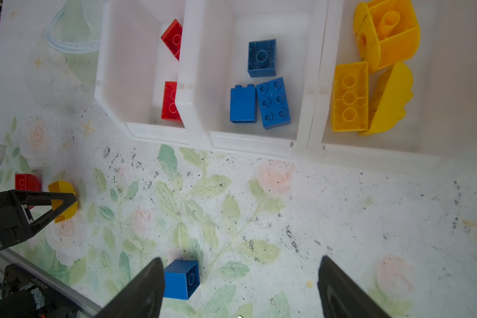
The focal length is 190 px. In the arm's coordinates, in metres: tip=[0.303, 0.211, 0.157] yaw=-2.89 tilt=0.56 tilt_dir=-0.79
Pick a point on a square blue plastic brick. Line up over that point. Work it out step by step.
Square blue plastic brick: pixel (182, 272)
Where the gripper would land: (277, 203)
Offset right in the image ≈ -0.117 m
Offset up in the image ≈ -0.085 m
Image right, in the arm's axes = (cos(yaw), sin(yaw)) = (cos(-2.89), sin(-2.89)) = (-0.969, -0.249)
Image up, in the arm's axes = (-sin(yaw), cos(yaw)) = (0.249, -0.969)
Move = offset right × image right + offset up × image up = -0.117 × (-0.969, -0.249) + (-0.085) × (0.249, -0.969) = (0.092, 0.111) m
Target = tip + move = (0.303, 0.211) + (0.092, 0.111) = (0.395, 0.322) m
Distance to move = √(0.092² + 0.111²) = 0.144 m
Lined up before moving (within 0.02 m)? 0.144 ≥ 0.02, so no
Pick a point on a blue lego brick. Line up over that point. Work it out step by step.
Blue lego brick: pixel (261, 49)
Where the gripper would land: (277, 203)
Offset right in the image ≈ -0.018 m
Offset up in the image ≈ 0.173 m
Image right, in the arm's axes = (cos(yaw), sin(yaw)) = (cos(-2.89), sin(-2.89)) = (-0.969, -0.249)
Image up, in the arm's axes = (-sin(yaw), cos(yaw)) = (0.249, -0.969)
Move = offset right × image right + offset up × image up = -0.018 × (-0.969, -0.249) + 0.173 × (0.249, -0.969) = (0.061, -0.163) m
Target = tip + move = (0.303, 0.211) + (0.061, -0.163) = (0.364, 0.048) m
Distance to move = √(0.061² + (-0.163)²) = 0.174 m
Lined up before moving (within 0.02 m)? 0.174 ≥ 0.02, so no
